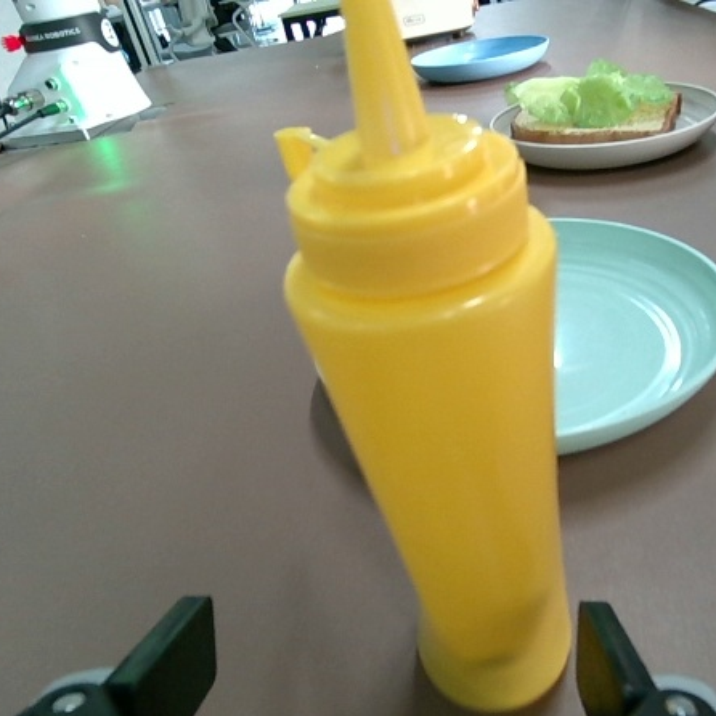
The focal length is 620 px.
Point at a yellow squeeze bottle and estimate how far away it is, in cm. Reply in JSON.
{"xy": [423, 273], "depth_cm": 8.6}
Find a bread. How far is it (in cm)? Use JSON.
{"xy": [654, 119], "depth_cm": 51.1}
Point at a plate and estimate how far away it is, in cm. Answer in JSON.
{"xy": [647, 312], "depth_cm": 30.8}
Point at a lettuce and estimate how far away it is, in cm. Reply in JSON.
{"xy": [601, 100], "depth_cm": 52.6}
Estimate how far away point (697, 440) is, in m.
0.24
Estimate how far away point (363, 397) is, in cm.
9.9
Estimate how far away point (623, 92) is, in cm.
51.6
